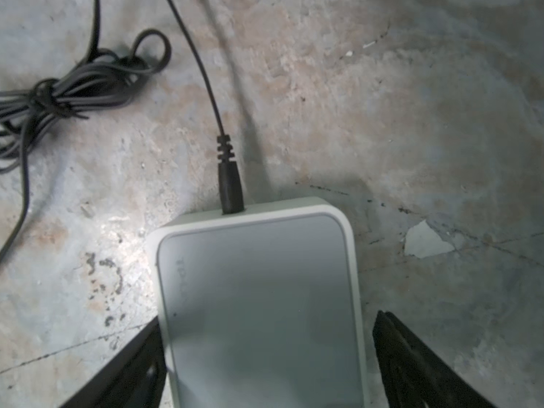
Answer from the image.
Scanning the photo from top to bottom, do you reach the white switch at 245,266 after the black barrel plug at 230,187?
[a] yes
[b] no
-> a
If the photo is trimmed a little at a time from the bottom, which of the black barrel plug at 230,187 or the white switch at 245,266 gets cut off first?
[a] the black barrel plug
[b] the white switch
-> b
